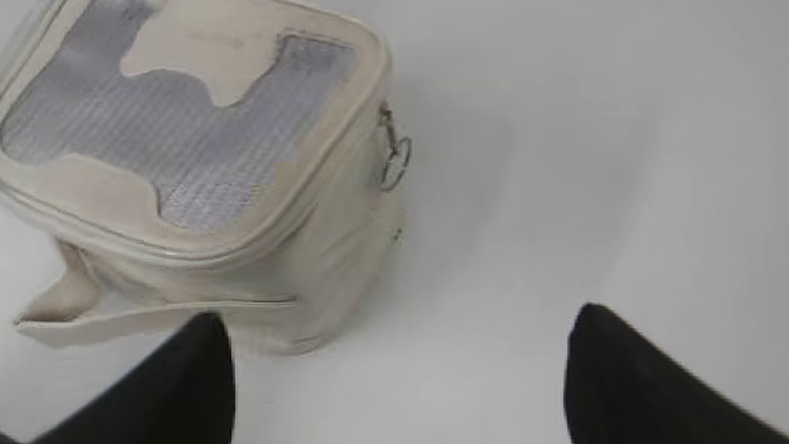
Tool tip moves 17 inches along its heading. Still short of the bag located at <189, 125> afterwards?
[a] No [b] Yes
a
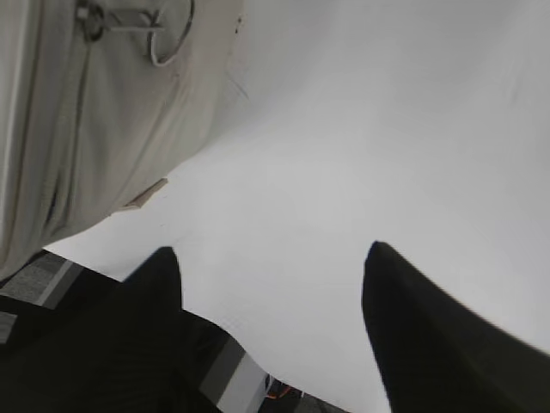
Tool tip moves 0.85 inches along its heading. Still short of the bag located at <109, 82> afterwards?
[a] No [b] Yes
b
